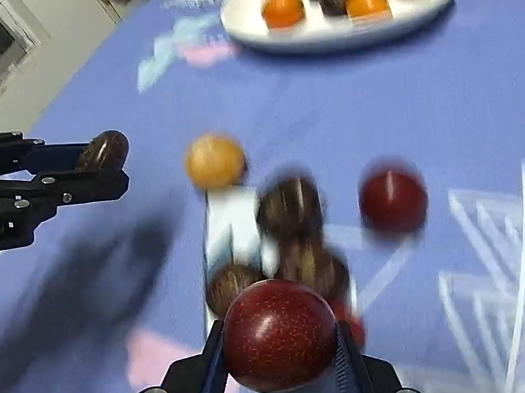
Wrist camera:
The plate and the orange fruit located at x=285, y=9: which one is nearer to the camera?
The plate.
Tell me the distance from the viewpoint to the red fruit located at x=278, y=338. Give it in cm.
The red fruit located at x=278, y=338 sits about 9.8 centimeters away.
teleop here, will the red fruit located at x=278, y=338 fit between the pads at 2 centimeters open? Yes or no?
no
